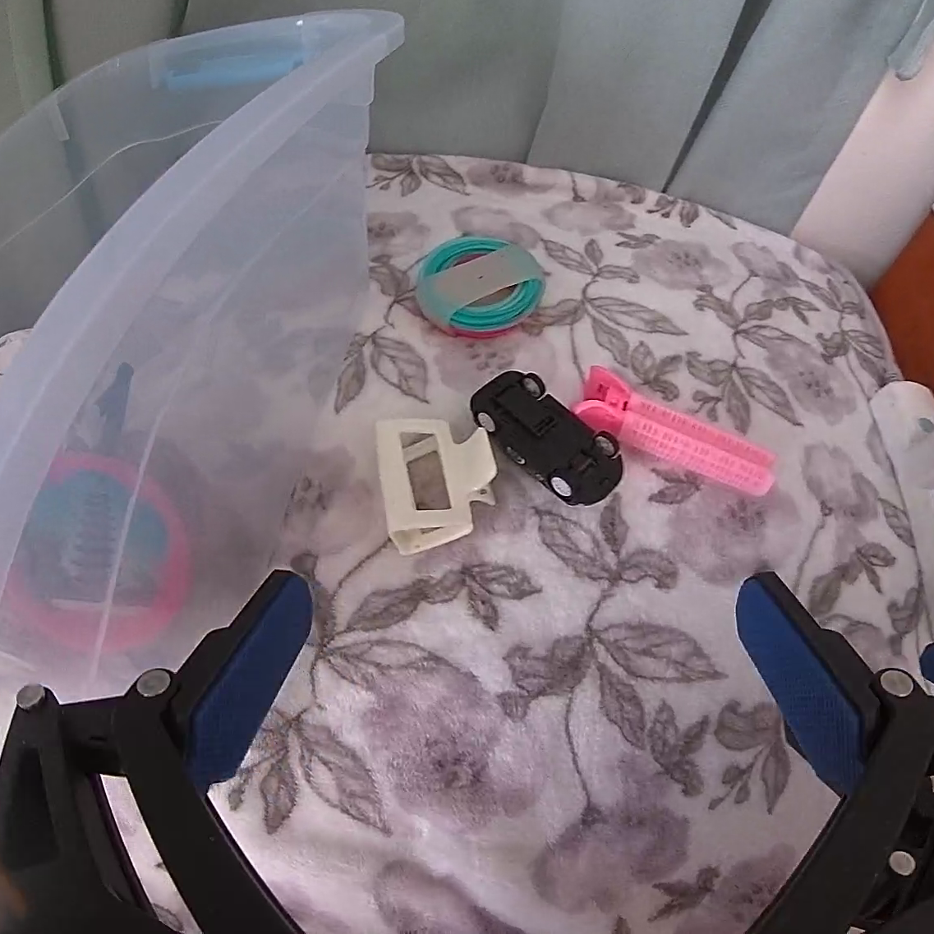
To move the pink hair clip off the picture by the shortest route, should it be slid right or left? right
Which side of the frame, right or left, is free of the pink hair clip? left
